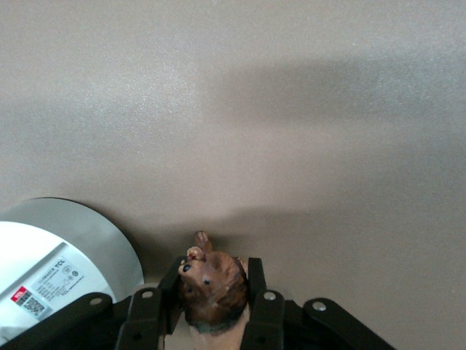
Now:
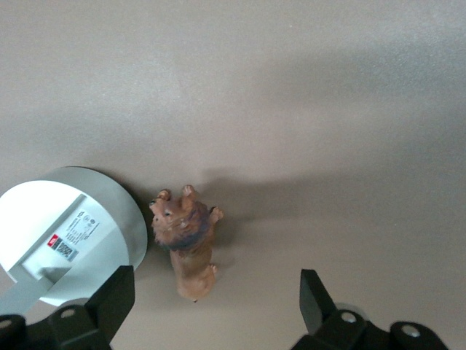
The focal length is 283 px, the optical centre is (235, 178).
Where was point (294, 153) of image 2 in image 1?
[342, 199]
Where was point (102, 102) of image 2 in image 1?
[97, 119]
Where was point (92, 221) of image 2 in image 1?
[75, 273]
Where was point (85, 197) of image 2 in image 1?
[66, 245]
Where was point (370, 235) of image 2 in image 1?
[425, 302]
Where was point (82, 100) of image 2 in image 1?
[71, 115]
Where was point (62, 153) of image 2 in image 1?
[41, 179]
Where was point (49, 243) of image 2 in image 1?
[13, 298]
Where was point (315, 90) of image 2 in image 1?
[378, 123]
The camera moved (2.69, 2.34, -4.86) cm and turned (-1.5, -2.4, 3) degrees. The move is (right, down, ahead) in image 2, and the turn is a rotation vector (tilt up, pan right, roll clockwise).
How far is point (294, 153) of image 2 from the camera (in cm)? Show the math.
Match in image 1: (342, 199)
Lens distortion: small
With the camera's turn undone = (342, 199) rotated by (1.5, 2.4, -3) degrees = (356, 186)
Shift in x = 356 − 294 = 62 px
Pixels from centre = 356 − 235 = 121 px
Depth = (focal length × move right − pixels from centre × move ahead) ÷ shift = (283 × 2.69 − 121 × (-4.86)) ÷ 62 = (761.27 − (-588.06)) ÷ 62 = 1349.33 ÷ 62 = 21.8 cm
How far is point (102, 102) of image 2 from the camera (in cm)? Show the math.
Match in image 1: (97, 119)
Lens distortion: small
With the camera's turn undone = (97, 119) rotated by (1.5, 2.4, -3) degrees = (108, 119)
Shift in y = 119 − 102 = 17 px
Pixels from centre = 119 − 178 = -59 px
Depth = (focal length × move down − pixels from centre × move ahead) ÷ shift = (283 × 2.34 − (-59) × (-4.86)) ÷ 17 = (662.22 − 286.74) ÷ 17 = 375.48 ÷ 17 = 22.1 cm
